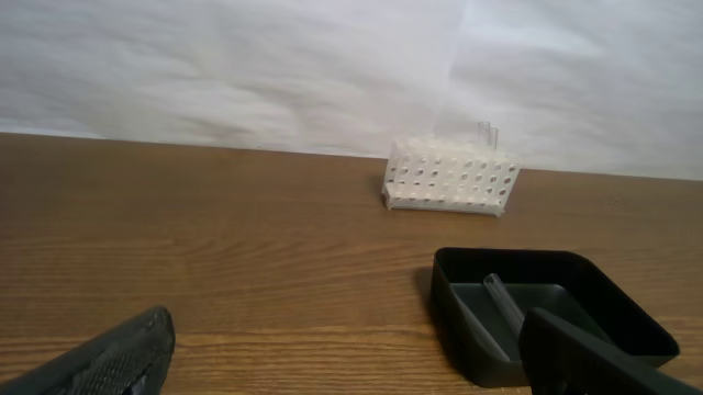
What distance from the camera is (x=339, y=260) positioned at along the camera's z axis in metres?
0.400

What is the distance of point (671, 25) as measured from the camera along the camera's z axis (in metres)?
0.610

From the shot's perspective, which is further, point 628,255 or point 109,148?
point 109,148

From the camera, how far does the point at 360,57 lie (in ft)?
1.875

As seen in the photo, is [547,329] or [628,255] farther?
[628,255]

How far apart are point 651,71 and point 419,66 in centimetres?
44.7

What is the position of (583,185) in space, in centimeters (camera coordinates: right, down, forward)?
(46.8, -2.5, 68.9)

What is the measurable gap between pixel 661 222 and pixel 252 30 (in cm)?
74.0

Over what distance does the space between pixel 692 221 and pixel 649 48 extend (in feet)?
1.028

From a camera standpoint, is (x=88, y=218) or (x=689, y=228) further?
(x=689, y=228)

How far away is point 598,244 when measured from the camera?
506mm

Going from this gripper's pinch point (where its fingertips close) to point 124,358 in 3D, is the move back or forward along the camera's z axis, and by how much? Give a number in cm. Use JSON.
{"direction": "back", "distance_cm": 1.7}

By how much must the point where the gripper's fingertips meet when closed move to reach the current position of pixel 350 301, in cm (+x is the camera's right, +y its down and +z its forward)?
(0.7, 6.5, 25.2)

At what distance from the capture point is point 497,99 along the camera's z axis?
0.637 metres

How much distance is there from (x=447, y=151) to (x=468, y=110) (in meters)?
0.201

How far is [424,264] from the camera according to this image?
41.2 cm

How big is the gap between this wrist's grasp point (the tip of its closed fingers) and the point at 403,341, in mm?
242

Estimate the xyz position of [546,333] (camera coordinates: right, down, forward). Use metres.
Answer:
(0.047, 0.031, 0.082)

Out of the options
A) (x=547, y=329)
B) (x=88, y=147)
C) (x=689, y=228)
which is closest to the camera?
(x=547, y=329)

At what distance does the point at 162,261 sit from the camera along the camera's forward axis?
36.0 centimetres

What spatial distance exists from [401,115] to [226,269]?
1.341ft

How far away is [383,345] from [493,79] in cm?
50.9

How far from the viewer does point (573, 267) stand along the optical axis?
15.33 inches

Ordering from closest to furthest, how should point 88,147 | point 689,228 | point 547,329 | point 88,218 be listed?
point 547,329 → point 88,218 → point 88,147 → point 689,228

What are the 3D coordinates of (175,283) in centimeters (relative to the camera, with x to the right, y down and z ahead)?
(-16.1, 8.1, 33.8)

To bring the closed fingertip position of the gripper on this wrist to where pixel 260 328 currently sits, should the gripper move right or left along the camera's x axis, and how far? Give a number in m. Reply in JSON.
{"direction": "left", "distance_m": 0.072}

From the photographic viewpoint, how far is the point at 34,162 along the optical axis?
492 mm
